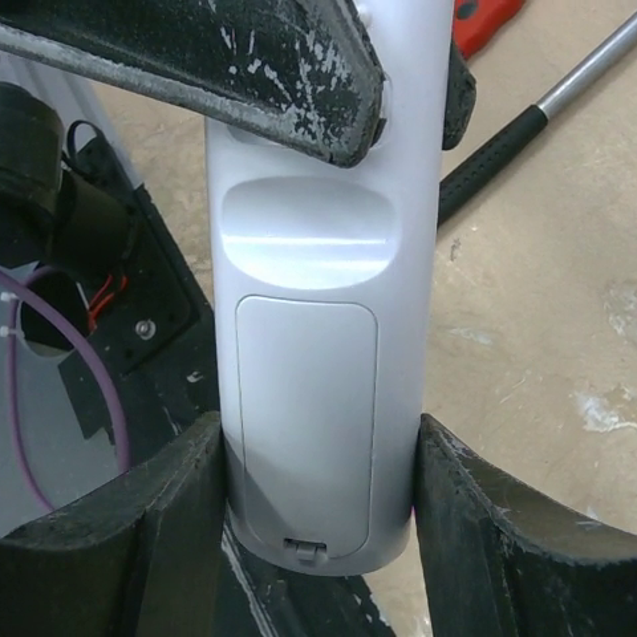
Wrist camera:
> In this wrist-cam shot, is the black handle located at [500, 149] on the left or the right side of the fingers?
It's right for the black handle located at [500, 149].
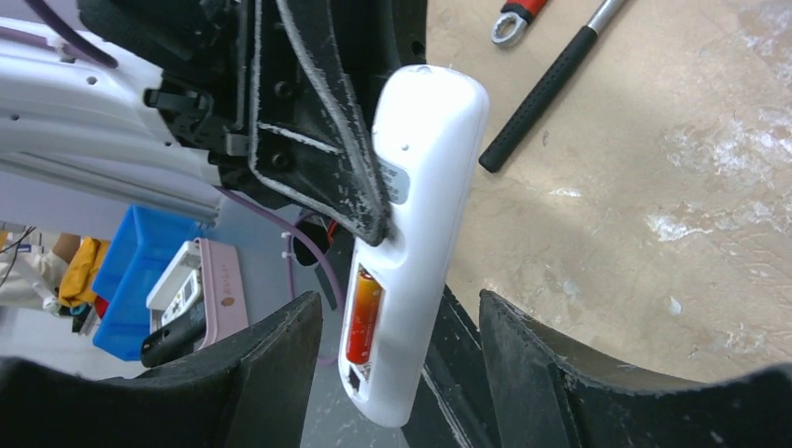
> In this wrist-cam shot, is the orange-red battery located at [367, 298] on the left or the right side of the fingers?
It's left for the orange-red battery located at [367, 298].
